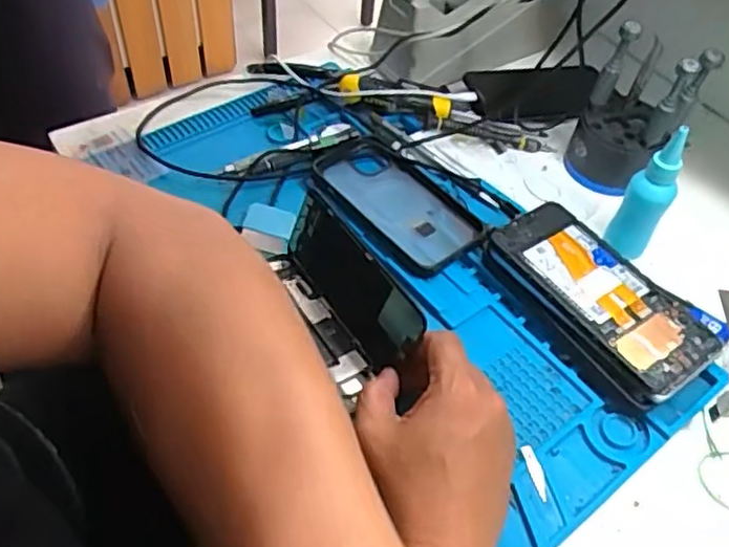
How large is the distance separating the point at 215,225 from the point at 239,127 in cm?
32.3

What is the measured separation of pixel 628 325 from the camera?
47.4 cm

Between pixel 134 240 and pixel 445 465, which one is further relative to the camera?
pixel 445 465

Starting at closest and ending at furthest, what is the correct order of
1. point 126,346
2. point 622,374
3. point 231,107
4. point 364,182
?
point 126,346
point 622,374
point 364,182
point 231,107

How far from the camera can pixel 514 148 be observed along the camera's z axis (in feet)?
2.11

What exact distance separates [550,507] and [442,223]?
241 millimetres

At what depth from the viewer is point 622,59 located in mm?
570

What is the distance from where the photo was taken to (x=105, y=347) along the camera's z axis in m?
0.30

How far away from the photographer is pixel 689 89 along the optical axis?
552mm

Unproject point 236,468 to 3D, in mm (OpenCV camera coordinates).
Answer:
(-46, 70, 243)

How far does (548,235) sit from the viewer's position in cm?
52.8

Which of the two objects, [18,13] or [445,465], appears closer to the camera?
[445,465]

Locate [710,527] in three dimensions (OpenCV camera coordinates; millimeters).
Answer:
(220, 162, 431)

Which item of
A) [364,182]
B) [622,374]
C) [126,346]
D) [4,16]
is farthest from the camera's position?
[4,16]

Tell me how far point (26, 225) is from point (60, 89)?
0.74m

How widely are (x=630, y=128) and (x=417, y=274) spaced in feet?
0.80

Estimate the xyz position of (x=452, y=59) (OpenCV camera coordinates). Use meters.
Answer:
(0.089, -0.216, 0.686)

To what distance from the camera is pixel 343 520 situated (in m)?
0.23

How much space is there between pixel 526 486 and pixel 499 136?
342 millimetres

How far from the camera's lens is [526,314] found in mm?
514

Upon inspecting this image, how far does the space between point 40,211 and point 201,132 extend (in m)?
0.38

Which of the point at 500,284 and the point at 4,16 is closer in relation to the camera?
the point at 500,284

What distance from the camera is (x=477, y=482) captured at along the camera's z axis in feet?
1.17
